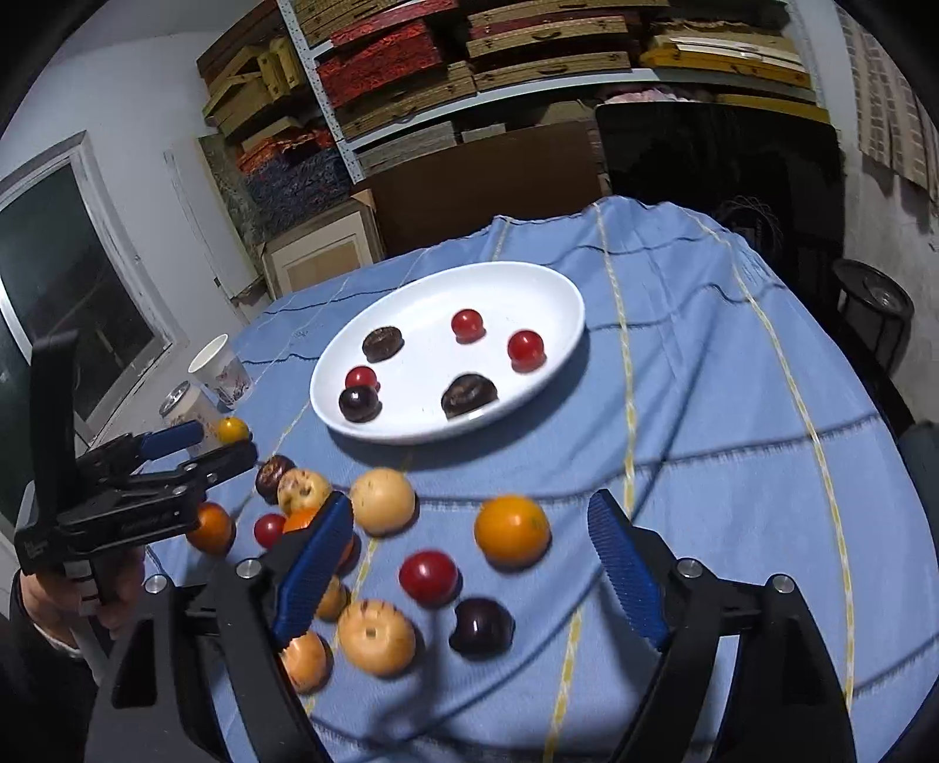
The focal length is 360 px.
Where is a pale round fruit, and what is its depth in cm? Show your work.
Pixel: (382, 493)
Edges: (375, 468), (391, 532)
Size in the image = √((391 − 375)² + (532 − 468)²) = 66 px
Real size ≈ 4.1 cm
Distance from the camera = focal length × real size ÷ size in the image = 360 × 4.1 ÷ 66 = 22.4 cm
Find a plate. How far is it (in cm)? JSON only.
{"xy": [513, 297], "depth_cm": 36.0}
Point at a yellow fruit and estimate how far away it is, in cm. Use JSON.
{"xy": [510, 531], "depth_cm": 16.2}
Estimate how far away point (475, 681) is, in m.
0.135
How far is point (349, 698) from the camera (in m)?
0.140
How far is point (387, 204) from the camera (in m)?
1.206
